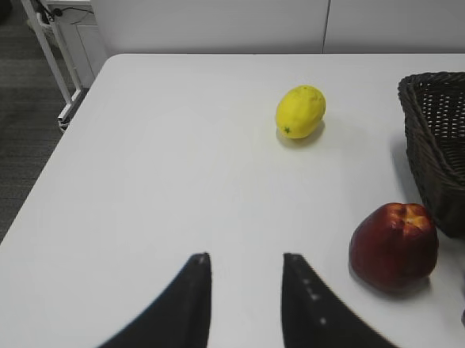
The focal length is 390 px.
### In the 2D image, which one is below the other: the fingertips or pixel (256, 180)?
the fingertips

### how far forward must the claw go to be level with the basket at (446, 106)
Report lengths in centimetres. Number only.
36.0

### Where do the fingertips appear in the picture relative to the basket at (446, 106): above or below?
below

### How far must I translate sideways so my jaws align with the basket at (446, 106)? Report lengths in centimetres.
right: 23.8

